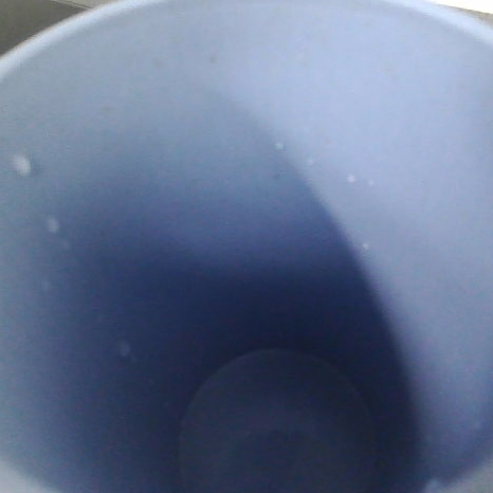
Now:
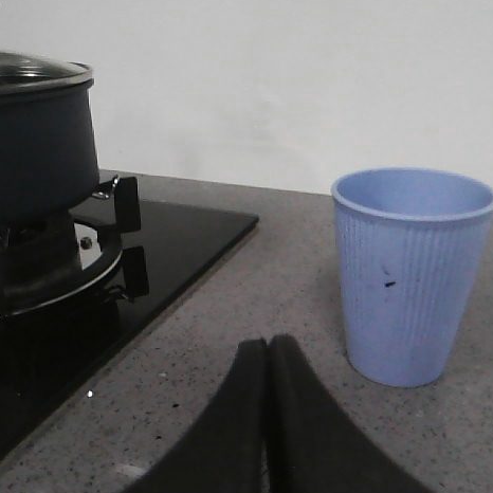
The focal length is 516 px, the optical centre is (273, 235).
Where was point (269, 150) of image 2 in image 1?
out of view
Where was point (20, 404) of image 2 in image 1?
out of view
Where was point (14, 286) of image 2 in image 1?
out of view
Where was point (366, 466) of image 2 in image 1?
on the gripper
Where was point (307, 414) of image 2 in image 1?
on the gripper
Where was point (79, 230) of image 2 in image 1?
out of view
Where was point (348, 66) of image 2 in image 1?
out of view
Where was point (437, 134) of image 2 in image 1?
out of view
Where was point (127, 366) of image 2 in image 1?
out of view
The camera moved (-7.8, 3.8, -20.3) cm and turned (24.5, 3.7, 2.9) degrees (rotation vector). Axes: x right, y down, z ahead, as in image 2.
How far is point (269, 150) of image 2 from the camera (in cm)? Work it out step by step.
Match in image 1: out of view, so can't triangulate
Depth by eye ≈ 59.6 cm
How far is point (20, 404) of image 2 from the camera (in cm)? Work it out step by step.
Match in image 1: out of view, so can't triangulate
Depth by eye ≈ 27.3 cm
